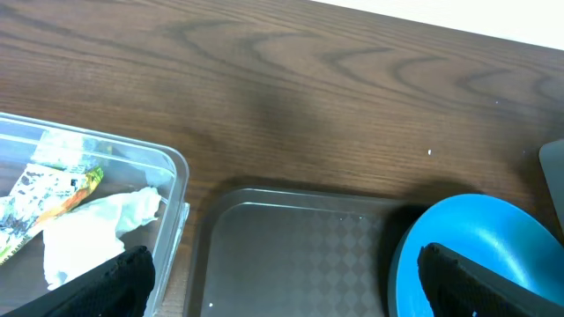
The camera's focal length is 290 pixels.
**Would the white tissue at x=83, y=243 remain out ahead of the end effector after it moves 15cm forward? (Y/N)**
N

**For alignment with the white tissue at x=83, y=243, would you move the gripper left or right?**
Left

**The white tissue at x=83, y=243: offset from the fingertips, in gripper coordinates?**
16.1cm left, 8.9cm down, 10.3cm forward

